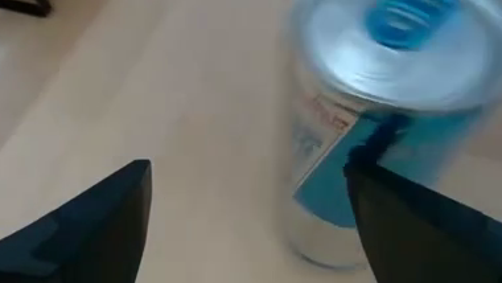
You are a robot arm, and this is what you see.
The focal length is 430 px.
(1) Robot, how far are your fingertips from the can at (399, 86), in centimetres? Answer in JSON.
Solution: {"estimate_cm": 4.2}
